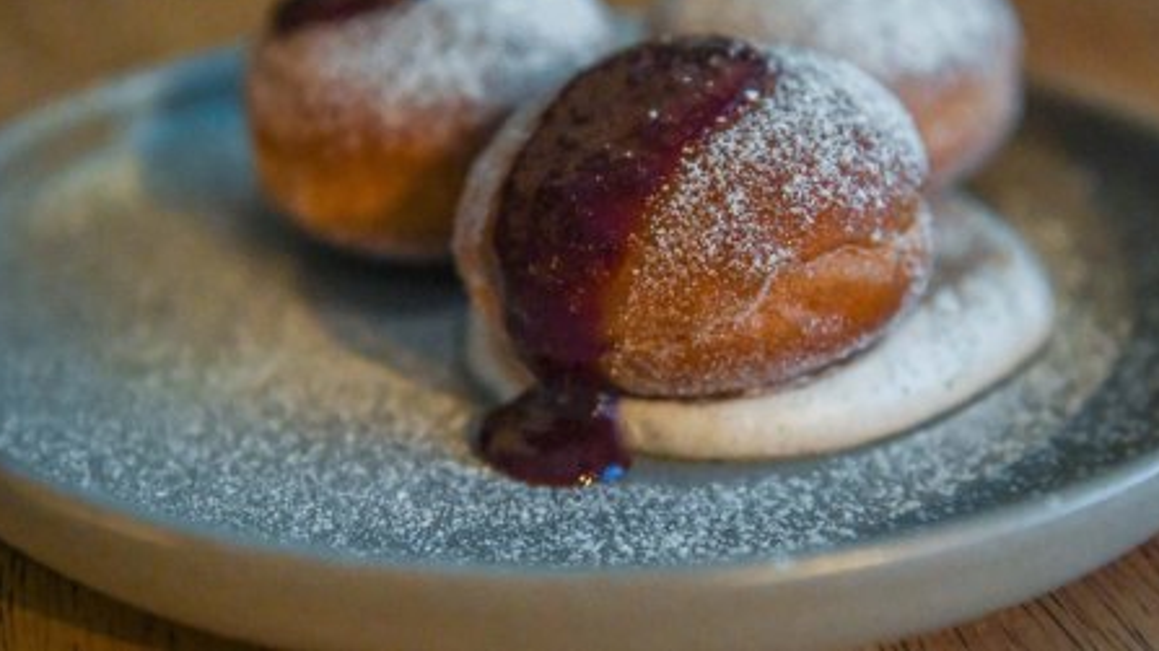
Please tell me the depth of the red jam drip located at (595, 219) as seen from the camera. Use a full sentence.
The distance between the lens and the red jam drip located at (595, 219) is 35.5 cm.

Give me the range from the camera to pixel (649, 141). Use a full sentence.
The distance from the camera to pixel (649, 141) is 35.9 cm.

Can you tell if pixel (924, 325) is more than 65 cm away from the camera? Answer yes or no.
no

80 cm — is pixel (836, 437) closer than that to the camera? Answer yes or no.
yes

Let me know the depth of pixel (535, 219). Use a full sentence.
Measured from the camera, pixel (535, 219) is 36.0 cm away.

